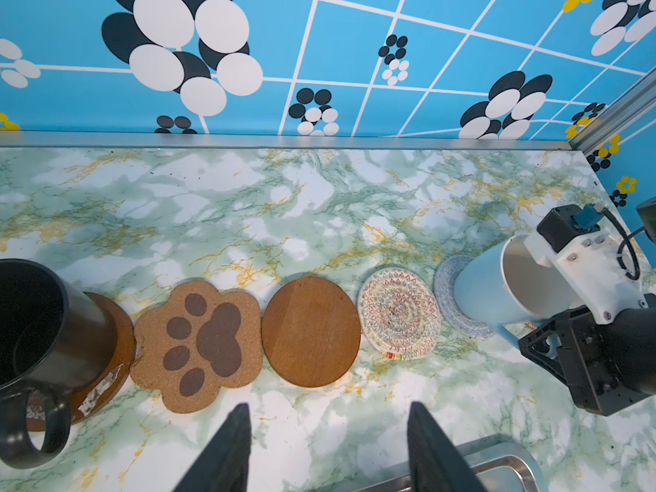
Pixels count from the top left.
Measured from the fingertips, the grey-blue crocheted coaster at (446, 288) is 0.350 meters away.
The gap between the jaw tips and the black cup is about 0.300 meters.
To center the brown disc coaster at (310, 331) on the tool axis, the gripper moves 0.013 meters to the left and 0.148 meters down.
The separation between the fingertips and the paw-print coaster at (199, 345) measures 0.258 meters.
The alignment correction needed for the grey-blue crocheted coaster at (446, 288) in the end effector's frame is 0.159 meters to the right and 0.148 meters down.
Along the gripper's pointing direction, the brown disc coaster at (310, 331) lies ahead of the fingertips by 0.202 meters.
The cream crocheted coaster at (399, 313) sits 0.378 meters from the camera.
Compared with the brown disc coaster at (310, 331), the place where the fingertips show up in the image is lower.
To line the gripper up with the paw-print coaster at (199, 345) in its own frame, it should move 0.124 meters to the left and 0.142 meters down.
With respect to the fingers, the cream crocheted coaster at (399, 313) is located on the right.
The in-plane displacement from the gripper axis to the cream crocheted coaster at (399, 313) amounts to 0.091 meters to the right and 0.155 meters down.
